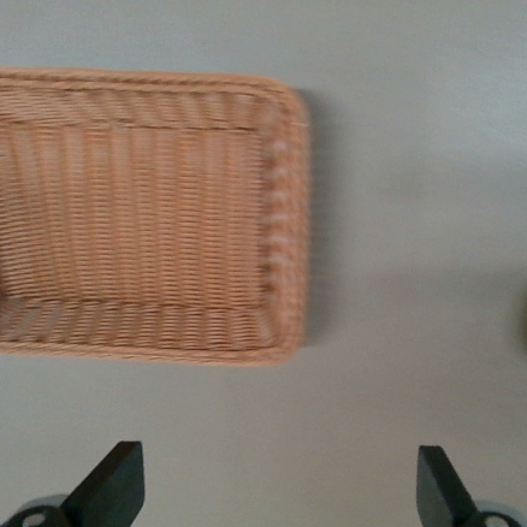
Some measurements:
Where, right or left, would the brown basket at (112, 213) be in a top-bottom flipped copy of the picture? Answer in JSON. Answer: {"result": "left"}
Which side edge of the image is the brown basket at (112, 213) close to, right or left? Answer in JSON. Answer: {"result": "left"}
